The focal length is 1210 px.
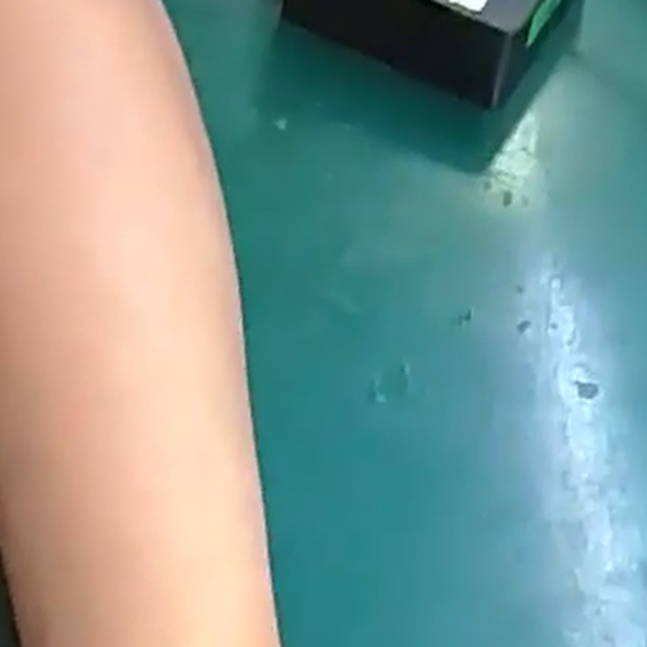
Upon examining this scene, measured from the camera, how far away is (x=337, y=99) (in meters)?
0.360

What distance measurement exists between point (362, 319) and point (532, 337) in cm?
4.5

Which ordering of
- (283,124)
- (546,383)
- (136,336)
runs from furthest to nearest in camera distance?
(283,124) → (546,383) → (136,336)

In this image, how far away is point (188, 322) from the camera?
241 mm

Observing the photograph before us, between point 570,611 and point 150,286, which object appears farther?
point 570,611

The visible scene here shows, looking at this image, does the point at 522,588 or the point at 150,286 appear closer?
the point at 150,286

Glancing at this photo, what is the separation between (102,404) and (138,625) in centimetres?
4.4

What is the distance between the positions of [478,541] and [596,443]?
1.63 inches

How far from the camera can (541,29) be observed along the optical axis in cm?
35.5

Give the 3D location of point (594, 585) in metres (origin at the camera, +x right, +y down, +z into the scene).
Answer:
(0.063, 0.061, 0.283)

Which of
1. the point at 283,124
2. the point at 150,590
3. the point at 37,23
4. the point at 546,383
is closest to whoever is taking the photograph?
the point at 150,590

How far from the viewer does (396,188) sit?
0.340m

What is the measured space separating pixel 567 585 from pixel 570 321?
7.3 cm

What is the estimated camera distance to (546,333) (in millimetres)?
318

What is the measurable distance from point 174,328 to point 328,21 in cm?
16.0

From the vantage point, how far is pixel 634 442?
30.5 centimetres

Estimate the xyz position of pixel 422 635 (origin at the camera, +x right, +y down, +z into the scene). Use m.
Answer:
(0.022, 0.070, 0.275)

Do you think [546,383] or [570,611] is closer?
[570,611]

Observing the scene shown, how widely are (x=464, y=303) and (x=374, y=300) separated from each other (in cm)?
2.4

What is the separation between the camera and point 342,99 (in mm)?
361

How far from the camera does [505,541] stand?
288mm

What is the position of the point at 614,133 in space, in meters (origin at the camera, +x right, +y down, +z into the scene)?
(0.089, -0.058, 0.367)

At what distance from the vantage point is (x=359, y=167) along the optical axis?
345 mm
